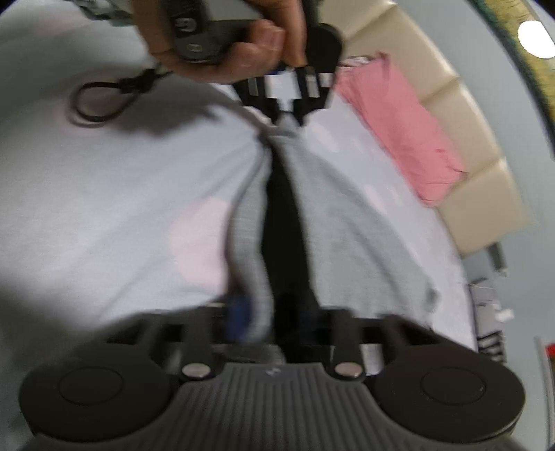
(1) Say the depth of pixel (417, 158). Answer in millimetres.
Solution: 934
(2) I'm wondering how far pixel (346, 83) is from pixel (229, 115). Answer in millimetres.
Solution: 857
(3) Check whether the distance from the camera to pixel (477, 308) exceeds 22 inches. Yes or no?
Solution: yes
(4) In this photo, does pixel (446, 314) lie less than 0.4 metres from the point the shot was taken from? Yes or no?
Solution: no
